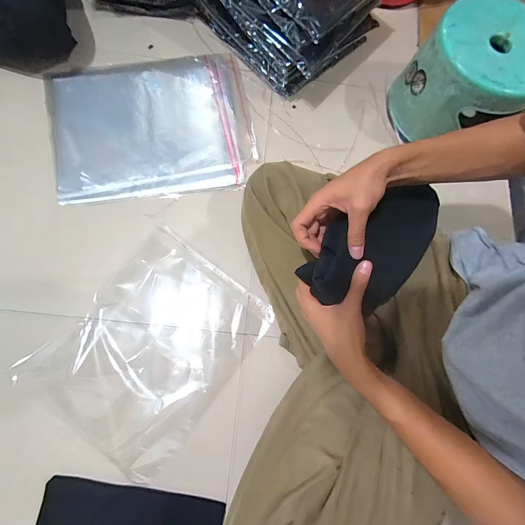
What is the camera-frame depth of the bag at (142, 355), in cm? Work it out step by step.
Opposite edges: (218, 267), (80, 433)
Real span across the view: about 38.4 cm
Apparent span = sqrt((218 - 80)^2 + (433 - 267)^2) = 216 px
Focal length: about 280 px
Distance = focal length * real span / apparent span = 280 * 38.4 / 216 = 49.8 cm
